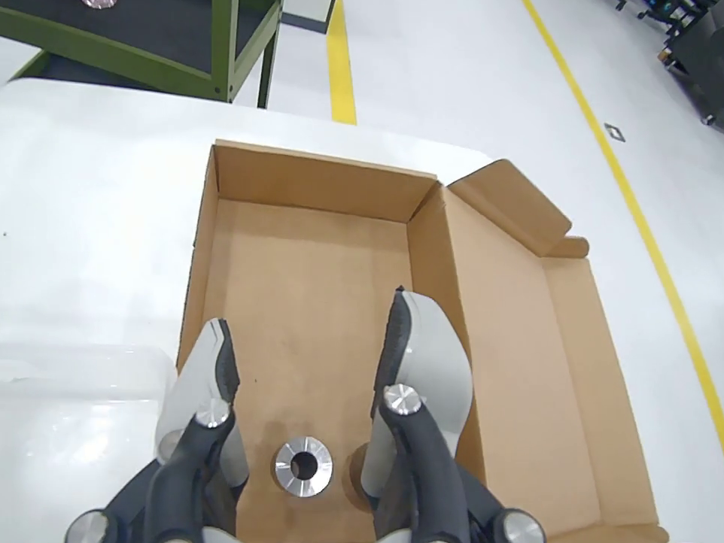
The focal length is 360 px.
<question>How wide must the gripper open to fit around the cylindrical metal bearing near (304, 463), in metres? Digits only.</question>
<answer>0.042</answer>
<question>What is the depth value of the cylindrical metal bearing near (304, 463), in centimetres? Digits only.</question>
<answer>26.4</answer>
